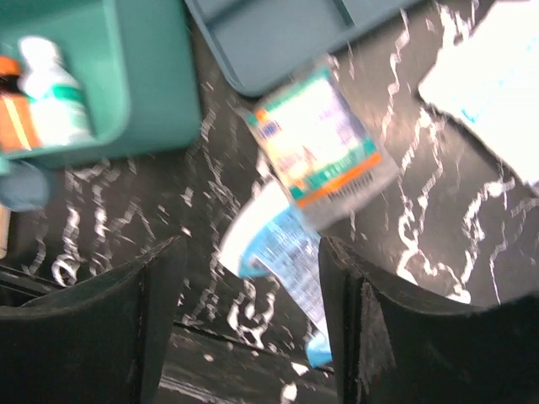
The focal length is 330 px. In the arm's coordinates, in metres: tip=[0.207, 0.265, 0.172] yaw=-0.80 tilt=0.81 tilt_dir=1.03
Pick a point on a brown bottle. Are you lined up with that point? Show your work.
Brown bottle: pixel (18, 130)
Going straight down, the gripper lands at: (297, 207)
Offset right in the picture ≈ -0.254 m
Offset up in the picture ≈ 0.067 m
Picture right, in the arm's axes = (cos(yaw), sin(yaw)) = (cos(-0.80), sin(-0.80)) = (0.697, -0.717)
Picture up, in the arm's axes = (-sin(yaw), cos(yaw)) = (0.717, 0.697)
Move = offset right · picture right + offset up · picture up = -0.254 · (0.697, -0.717) + 0.067 · (0.717, 0.697) = (-0.129, 0.229) m
New position = tip + move = (0.207, 0.265) + (-0.129, 0.229) = (0.078, 0.494) m
Distance to move = √((-0.129)² + 0.229²) = 0.263 m
Lined up (within 0.02 m)? 0.263 ≥ 0.02, so no
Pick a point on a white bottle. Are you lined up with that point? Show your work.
White bottle: pixel (53, 92)
Going straight down, the gripper lands at: (297, 207)
Offset right in the picture ≈ -0.213 m
Offset up in the picture ≈ 0.099 m
Picture right, in the arm's axes = (cos(yaw), sin(yaw)) = (cos(-0.80), sin(-0.80)) = (0.697, -0.717)
Picture up, in the arm's axes = (-sin(yaw), cos(yaw)) = (0.717, 0.697)
Move = offset right · picture right + offset up · picture up = -0.213 · (0.697, -0.717) + 0.099 · (0.717, 0.697) = (-0.077, 0.222) m
New position = tip + move = (0.207, 0.265) + (-0.077, 0.222) = (0.130, 0.487) m
Distance to move = √((-0.077)² + 0.222²) = 0.235 m
Lined up (within 0.02 m)? 0.235 ≥ 0.02, so no
